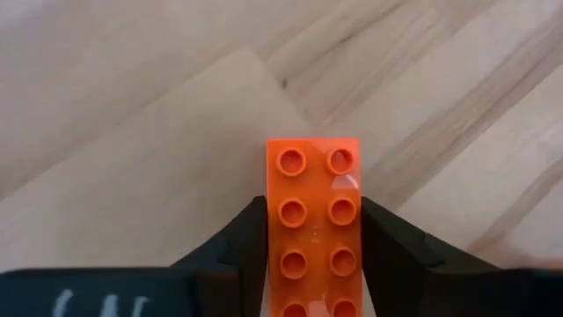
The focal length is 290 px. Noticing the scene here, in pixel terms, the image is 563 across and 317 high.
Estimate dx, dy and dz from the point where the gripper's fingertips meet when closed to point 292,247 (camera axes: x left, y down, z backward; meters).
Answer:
(0.007, 0.009, 0.021)

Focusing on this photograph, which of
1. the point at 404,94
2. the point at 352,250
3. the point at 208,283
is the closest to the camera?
the point at 208,283

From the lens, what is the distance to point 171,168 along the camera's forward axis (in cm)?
10.0

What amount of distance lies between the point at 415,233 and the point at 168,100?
0.09m

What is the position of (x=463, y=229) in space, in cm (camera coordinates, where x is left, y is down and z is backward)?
(-8.0, 3.1, -12.4)

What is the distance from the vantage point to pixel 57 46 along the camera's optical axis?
92mm

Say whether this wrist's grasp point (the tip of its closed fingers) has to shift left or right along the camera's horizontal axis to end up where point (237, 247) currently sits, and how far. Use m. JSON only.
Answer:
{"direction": "left", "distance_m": 0.021}

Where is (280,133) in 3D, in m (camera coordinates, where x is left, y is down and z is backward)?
(0.001, -0.010, -0.108)

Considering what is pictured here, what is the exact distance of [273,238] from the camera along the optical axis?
0.290 ft

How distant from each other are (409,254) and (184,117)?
0.08 metres

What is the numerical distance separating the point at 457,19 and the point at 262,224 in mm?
122

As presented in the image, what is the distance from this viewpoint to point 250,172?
10.5 centimetres

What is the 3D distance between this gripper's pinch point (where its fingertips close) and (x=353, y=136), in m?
0.03

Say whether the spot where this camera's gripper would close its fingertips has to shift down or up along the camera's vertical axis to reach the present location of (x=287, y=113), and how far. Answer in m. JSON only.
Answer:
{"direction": "up", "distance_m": 0.036}

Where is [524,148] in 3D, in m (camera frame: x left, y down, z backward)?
(-0.113, -0.005, -0.131)

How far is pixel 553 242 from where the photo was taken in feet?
0.44

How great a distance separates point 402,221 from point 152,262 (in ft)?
0.28

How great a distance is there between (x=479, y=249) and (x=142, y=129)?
0.15m

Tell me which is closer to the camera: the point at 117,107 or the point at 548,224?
the point at 117,107

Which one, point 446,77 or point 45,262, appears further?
point 446,77

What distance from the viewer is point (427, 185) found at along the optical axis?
0.396 feet

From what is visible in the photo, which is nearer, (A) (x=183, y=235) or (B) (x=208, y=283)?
(B) (x=208, y=283)

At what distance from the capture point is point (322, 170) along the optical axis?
0.292ft

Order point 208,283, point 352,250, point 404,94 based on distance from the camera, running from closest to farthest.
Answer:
1. point 208,283
2. point 352,250
3. point 404,94

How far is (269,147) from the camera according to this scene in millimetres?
89

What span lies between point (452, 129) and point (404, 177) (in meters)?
0.03

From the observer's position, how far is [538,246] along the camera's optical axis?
13.2cm
